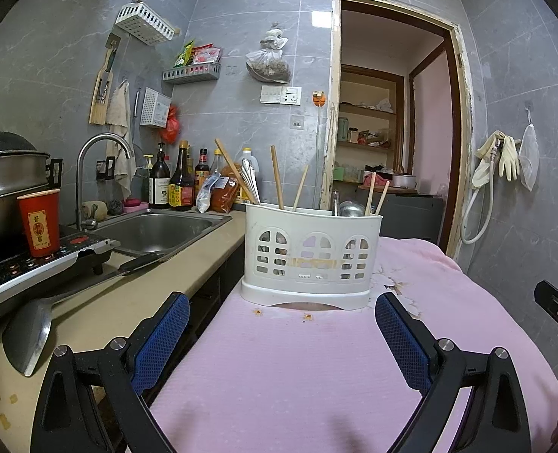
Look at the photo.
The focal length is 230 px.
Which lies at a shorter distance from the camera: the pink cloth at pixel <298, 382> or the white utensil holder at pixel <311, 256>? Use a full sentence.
From the camera's viewpoint, the closer of the pink cloth at pixel <298, 382> and the white utensil holder at pixel <311, 256> is the pink cloth.
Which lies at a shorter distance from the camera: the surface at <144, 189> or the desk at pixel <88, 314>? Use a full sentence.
From the camera's viewpoint, the closer of the surface at <144, 189> and the desk at pixel <88, 314> is the desk at pixel <88, 314>.
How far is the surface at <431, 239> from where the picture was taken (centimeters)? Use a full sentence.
The distance between the lens and the surface at <431, 239> is 130.9 cm.
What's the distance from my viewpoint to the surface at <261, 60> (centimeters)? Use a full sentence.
The camera sees the surface at <261, 60> at a depth of 77.0 cm.
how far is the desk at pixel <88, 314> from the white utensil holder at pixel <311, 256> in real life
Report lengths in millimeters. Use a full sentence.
Taking depth into account, the white utensil holder at pixel <311, 256> and the desk at pixel <88, 314> are 291 mm apart.
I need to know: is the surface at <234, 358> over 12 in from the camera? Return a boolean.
False
